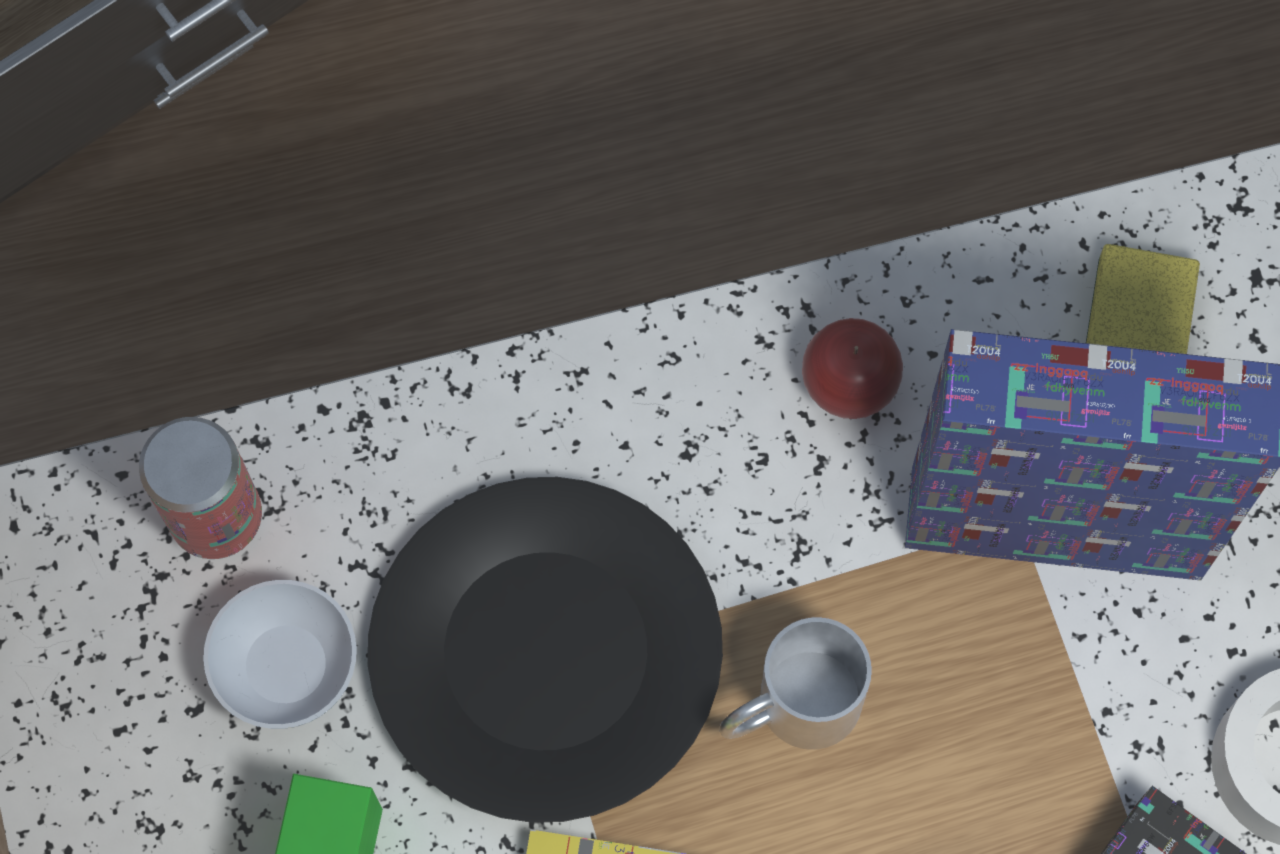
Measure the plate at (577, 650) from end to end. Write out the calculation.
True size: about 24.2 cm
Edges: (368, 650), (722, 650)
Size in pixels = 722 - 368 = 354 px
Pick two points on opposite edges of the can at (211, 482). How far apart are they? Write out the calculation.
True size: about 6.4 cm
Edges: (157, 510), (245, 466)
Size in pixels = sqrt((245 - 157)^2 + (510 - 466)^2) = 98 px
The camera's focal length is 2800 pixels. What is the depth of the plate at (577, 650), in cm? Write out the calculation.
Depth = focal length * true size / size in pixels = 2800 * 24.2 / 354 = 191.4 cm
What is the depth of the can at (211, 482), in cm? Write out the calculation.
Depth = focal length * true size / size in pixels = 2800 * 6.4 / 98 = 182.9 cm
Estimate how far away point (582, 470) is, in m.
1.96
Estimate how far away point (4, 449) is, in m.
2.82
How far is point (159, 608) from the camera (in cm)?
193.4
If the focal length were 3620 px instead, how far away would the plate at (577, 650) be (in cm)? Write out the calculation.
Depth = focal length * true size / size in pixels = 3620 * 24.2 / 354 = 247.5 cm
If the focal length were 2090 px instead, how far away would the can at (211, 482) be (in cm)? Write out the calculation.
Depth = focal length * true size / size in pixels = 2090 * 6.4 / 98 = 136.5 cm
